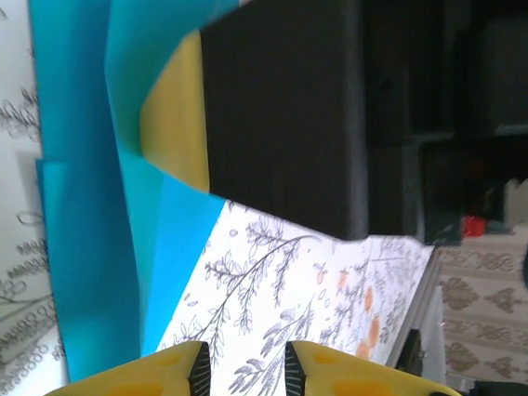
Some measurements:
How far in front of the tool tip does the teal paper located at [173, 217] sit along the gripper's axis, ignoring sideways offset in cm?
About 5.1 centimetres.
Report the horizontal and vertical correction that brings the gripper in line with the teal paper located at [173, 217]. [cm]
2.7 centimetres left, 1.6 centimetres up.
